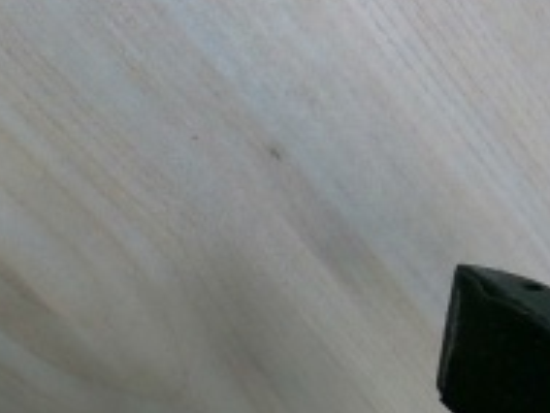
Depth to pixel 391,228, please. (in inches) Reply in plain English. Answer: Pixel 391,228 is at a depth of 5.5 inches.
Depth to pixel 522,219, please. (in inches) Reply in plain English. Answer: Pixel 522,219 is at a depth of 6.0 inches.
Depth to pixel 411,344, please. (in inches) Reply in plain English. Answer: Pixel 411,344 is at a depth of 5.6 inches.
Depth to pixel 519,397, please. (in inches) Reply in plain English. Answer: Pixel 519,397 is at a depth of 3.4 inches.
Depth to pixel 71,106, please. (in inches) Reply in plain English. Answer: Pixel 71,106 is at a depth of 4.3 inches.
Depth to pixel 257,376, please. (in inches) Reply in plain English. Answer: Pixel 257,376 is at a depth of 5.0 inches.
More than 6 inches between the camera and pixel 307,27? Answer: no
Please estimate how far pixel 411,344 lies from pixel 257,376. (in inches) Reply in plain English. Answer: Taking depth into account, pixel 411,344 and pixel 257,376 are 1.4 inches apart.
